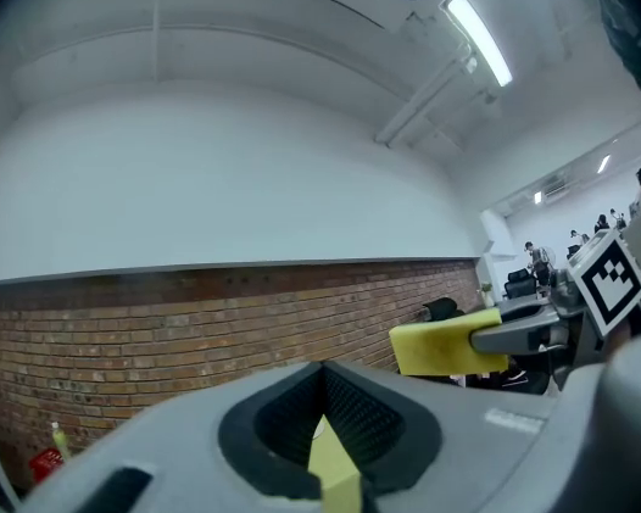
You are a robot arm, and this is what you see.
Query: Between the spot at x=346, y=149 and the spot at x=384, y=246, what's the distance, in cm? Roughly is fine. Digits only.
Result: 91
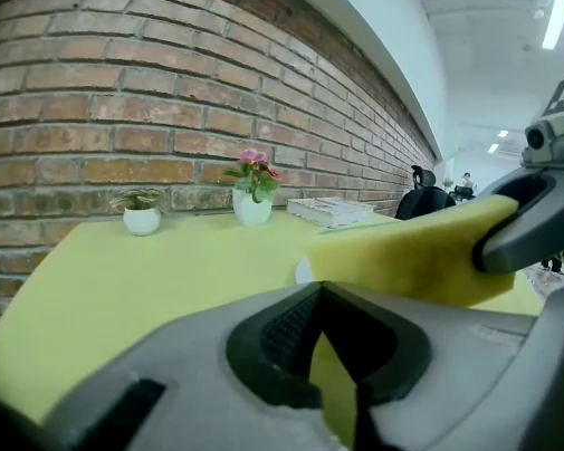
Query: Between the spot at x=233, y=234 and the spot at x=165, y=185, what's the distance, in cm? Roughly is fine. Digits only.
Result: 18
